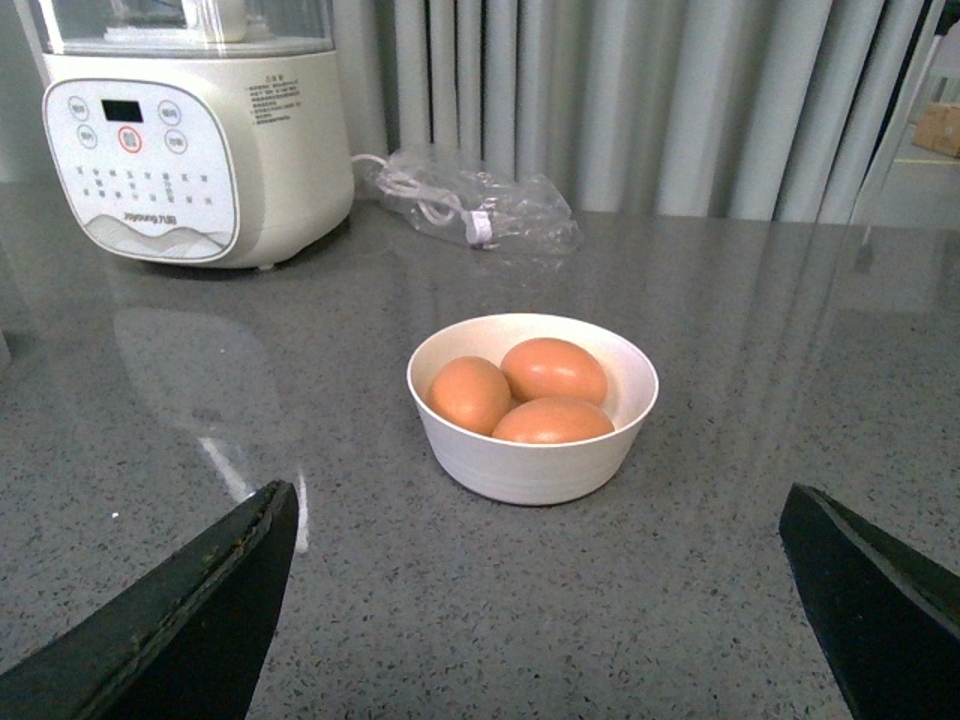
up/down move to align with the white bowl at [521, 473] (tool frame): 9.4 cm down
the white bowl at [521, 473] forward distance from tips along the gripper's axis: 12.0 cm
